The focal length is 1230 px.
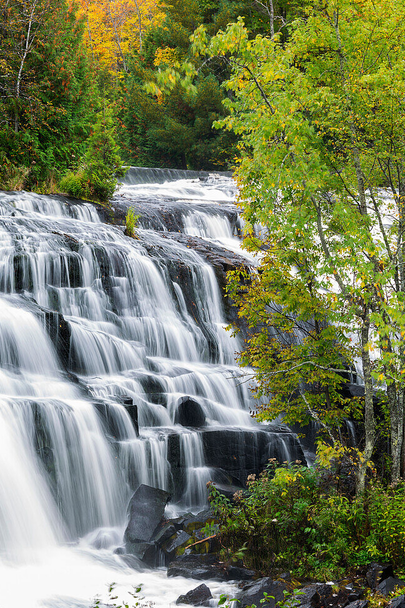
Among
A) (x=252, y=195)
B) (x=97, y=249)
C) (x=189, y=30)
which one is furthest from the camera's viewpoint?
(x=189, y=30)

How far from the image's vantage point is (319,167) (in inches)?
571

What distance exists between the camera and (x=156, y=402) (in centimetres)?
2259

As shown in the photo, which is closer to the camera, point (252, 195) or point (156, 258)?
point (252, 195)

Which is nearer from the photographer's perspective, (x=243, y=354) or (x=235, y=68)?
(x=235, y=68)

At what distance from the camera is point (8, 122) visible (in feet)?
127

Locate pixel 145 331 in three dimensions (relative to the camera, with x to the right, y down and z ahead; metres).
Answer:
(-1.25, 0.61, 27.08)

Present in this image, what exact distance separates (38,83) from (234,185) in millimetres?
15676

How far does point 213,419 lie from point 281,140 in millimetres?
9538

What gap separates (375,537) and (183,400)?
23.9 ft

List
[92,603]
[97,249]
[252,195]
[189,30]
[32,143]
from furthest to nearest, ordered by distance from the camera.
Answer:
[189,30] → [32,143] → [97,249] → [252,195] → [92,603]

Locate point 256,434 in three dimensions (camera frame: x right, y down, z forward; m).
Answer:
(0.94, 2.27, 21.46)

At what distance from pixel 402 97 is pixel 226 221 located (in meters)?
25.5

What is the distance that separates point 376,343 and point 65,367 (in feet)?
29.4

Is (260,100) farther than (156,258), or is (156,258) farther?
(156,258)

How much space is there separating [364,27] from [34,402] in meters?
7.28

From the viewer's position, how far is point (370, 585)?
14371 mm

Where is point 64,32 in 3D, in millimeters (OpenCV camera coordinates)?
(-4731, -9321, 42198)

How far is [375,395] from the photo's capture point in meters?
20.0

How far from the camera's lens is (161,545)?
54.6ft

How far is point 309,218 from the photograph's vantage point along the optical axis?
15.2 m

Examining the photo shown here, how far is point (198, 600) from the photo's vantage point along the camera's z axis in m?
13.6

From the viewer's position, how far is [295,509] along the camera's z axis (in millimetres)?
16597
